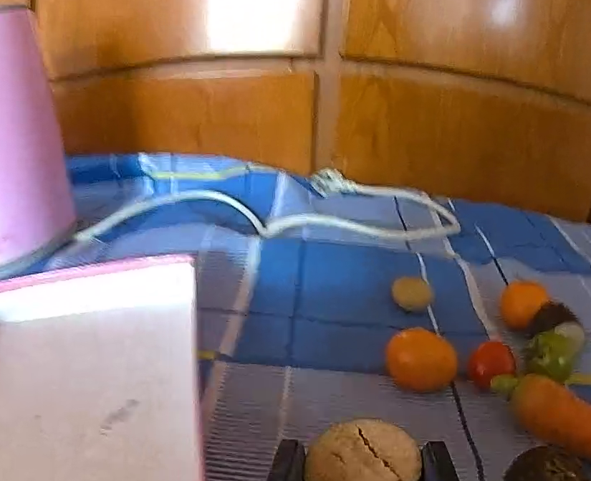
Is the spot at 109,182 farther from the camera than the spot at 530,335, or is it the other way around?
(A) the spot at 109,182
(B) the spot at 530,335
(A) the spot at 109,182
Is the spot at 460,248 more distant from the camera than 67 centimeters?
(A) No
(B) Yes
(A) No
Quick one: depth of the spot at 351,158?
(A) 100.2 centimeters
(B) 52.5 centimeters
(B) 52.5 centimeters
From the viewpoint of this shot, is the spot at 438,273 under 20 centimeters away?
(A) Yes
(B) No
(B) No
